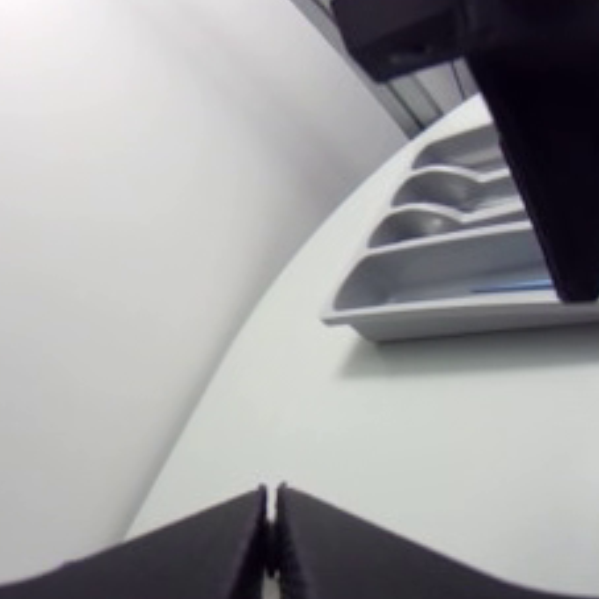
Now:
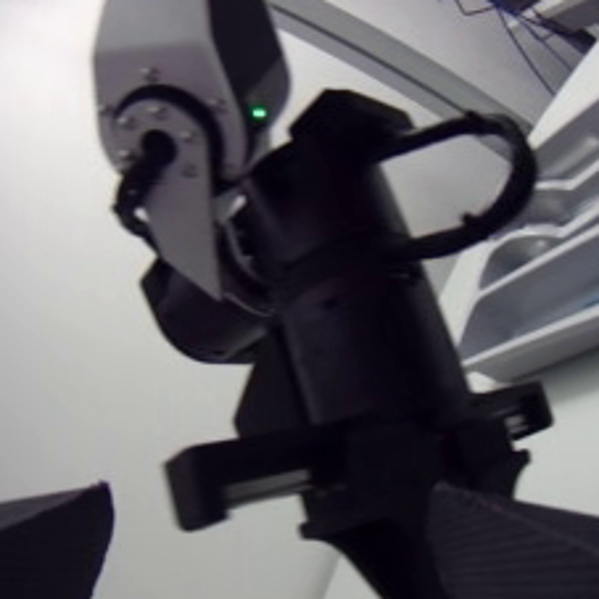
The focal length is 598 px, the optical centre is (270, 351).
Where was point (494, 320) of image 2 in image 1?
[375, 281]
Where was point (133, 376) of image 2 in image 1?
out of view
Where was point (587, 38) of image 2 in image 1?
hidden
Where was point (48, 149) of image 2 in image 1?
out of view
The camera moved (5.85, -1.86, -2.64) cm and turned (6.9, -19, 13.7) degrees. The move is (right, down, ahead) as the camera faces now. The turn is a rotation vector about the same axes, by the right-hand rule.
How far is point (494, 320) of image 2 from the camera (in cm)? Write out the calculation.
In image 1: (375, 281)
Lens distortion: too large to triangulate
Depth by eye ≈ 57.7 cm
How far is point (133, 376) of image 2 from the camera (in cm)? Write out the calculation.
In image 1: out of view, so can't triangulate
Depth by eye ≈ 77.0 cm
